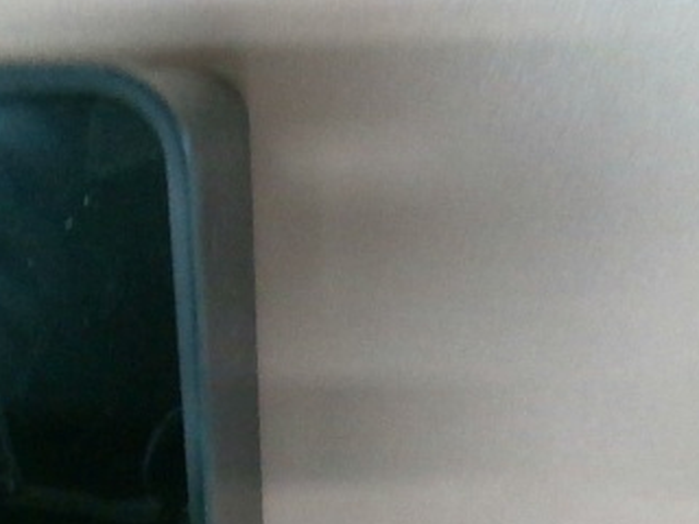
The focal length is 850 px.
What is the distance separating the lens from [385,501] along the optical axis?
252 millimetres

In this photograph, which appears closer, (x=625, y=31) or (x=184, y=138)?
(x=184, y=138)

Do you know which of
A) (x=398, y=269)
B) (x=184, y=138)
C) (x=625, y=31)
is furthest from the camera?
(x=398, y=269)

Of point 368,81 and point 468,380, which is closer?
point 368,81

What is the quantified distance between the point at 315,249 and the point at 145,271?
46 millimetres

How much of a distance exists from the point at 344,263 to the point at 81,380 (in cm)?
8.0

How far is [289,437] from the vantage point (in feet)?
0.81

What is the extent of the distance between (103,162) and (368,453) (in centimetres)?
11.1

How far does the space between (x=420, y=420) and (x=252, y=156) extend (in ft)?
0.29

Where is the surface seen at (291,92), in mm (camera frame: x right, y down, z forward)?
(-15, -42, 219)

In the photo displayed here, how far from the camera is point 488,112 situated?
0.713ft

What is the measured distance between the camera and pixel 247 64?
0.22 meters

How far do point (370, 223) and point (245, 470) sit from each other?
0.07m

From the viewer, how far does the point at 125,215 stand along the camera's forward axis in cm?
21.5

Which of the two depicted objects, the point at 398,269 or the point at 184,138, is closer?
the point at 184,138

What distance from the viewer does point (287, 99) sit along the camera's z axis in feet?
0.72

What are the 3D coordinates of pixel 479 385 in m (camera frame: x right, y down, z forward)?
(0.036, 0.035, 0.238)

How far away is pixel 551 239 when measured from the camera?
22.5cm

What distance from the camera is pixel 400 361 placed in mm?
238

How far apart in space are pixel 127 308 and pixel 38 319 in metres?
0.03

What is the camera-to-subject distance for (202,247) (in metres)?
0.13

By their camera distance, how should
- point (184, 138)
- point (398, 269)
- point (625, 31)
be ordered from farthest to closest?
point (398, 269)
point (625, 31)
point (184, 138)

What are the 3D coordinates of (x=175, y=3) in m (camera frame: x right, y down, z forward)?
(-0.043, -0.064, 0.214)
